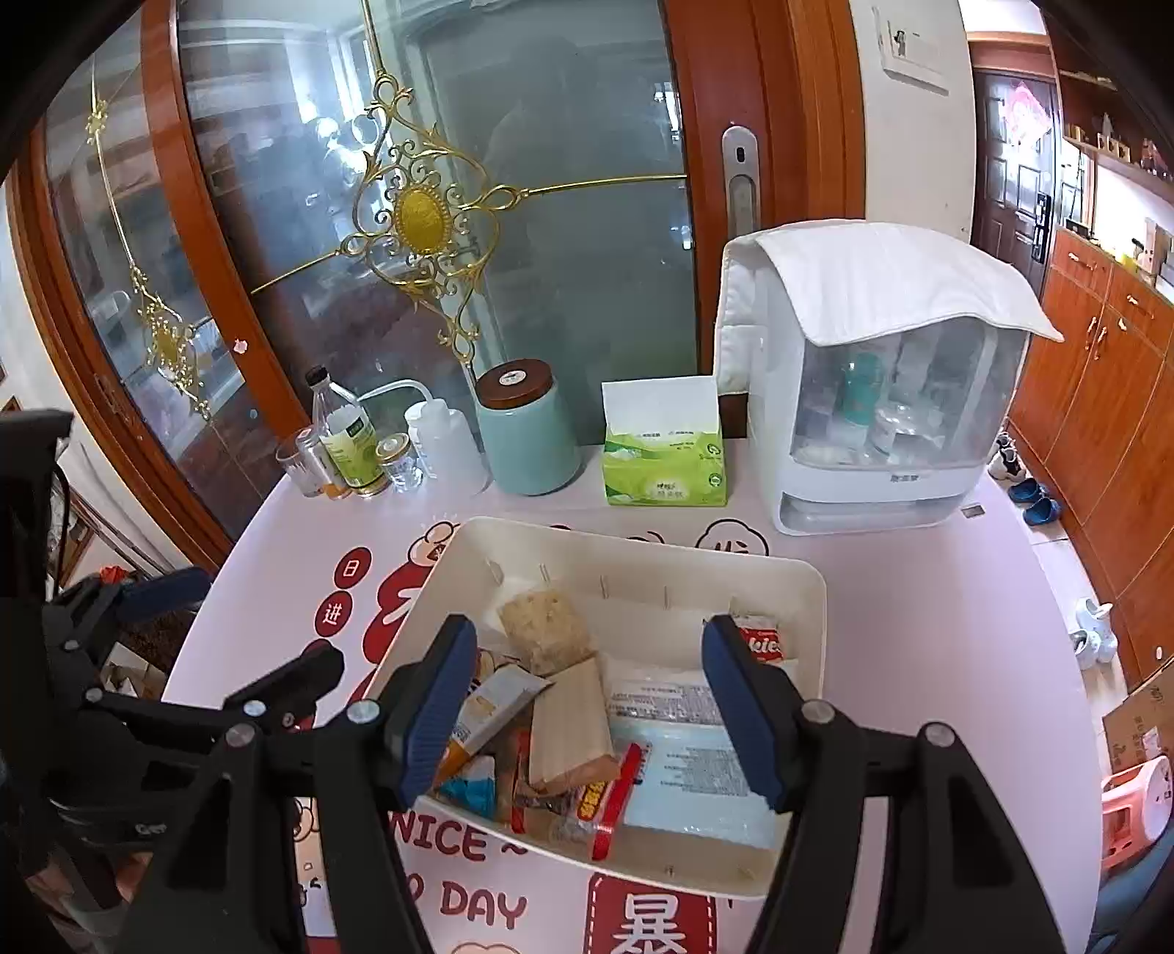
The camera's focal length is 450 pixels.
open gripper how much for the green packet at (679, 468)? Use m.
Roughly 0.072 m.
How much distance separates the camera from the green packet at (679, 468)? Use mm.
438 mm or so.
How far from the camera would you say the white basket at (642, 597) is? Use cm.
39.1 cm or so.
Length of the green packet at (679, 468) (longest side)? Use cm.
That's around 12.3 cm.
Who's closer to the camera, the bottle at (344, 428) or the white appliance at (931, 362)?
Pretty sure it's the white appliance.
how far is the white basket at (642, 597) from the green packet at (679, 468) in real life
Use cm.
It's about 13.4 cm.
